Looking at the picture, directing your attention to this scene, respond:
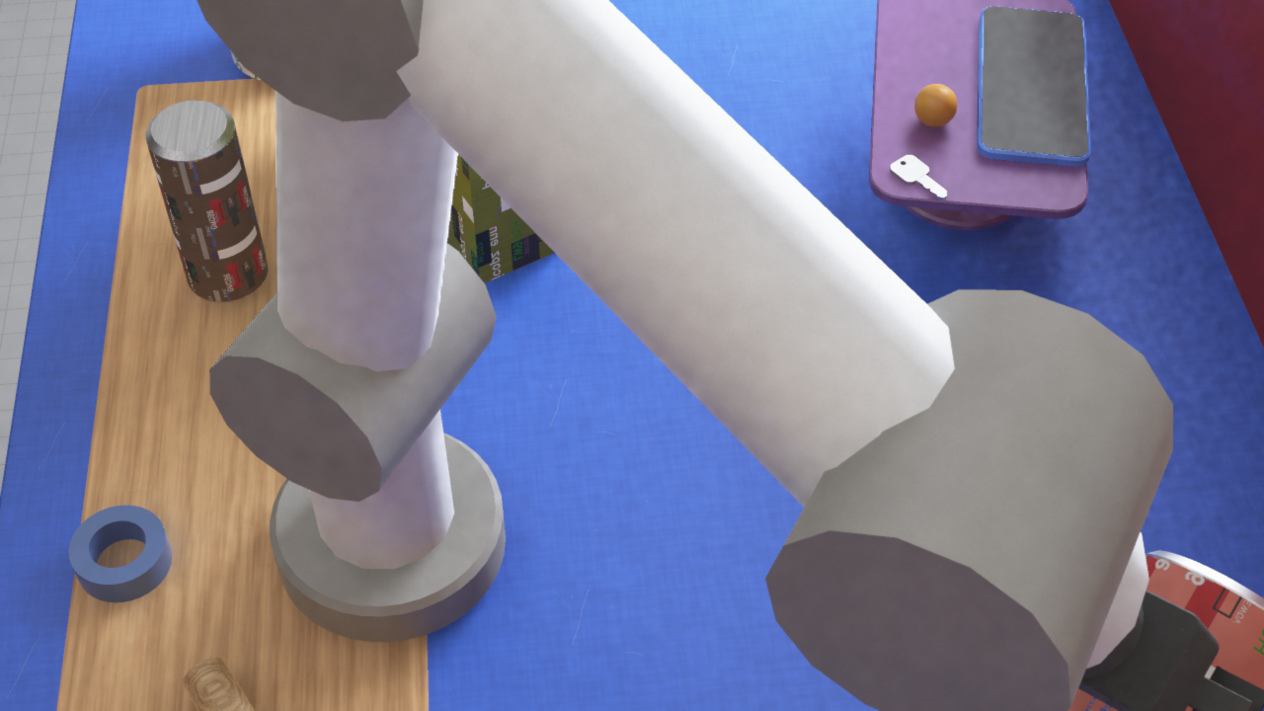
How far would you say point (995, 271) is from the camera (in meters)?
1.149

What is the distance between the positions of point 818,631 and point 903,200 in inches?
21.84

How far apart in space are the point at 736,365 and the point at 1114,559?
132 mm

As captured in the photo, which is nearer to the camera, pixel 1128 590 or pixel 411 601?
pixel 1128 590

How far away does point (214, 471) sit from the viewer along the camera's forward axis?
1.044m

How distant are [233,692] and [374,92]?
0.418m

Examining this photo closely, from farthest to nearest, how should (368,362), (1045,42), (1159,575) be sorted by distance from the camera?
(1045,42)
(368,362)
(1159,575)

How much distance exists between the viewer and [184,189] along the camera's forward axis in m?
1.047

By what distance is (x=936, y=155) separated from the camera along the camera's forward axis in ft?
3.592

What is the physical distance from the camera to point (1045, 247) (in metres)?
1.163

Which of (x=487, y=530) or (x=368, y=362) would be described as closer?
(x=368, y=362)

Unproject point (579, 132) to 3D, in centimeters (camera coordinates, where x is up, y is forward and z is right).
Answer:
(7.4, 57.7, -1.8)

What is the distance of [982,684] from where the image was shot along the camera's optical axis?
53.7cm

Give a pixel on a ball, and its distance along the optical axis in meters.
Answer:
(935, 105), 1.091 meters

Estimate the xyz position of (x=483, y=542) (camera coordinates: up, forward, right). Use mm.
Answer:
(-104, 969, -83)

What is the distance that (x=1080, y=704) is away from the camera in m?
0.744

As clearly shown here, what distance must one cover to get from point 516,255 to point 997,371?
2.063 feet

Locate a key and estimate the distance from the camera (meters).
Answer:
(916,175), 1.079 meters

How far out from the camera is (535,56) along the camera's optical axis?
1.922 ft
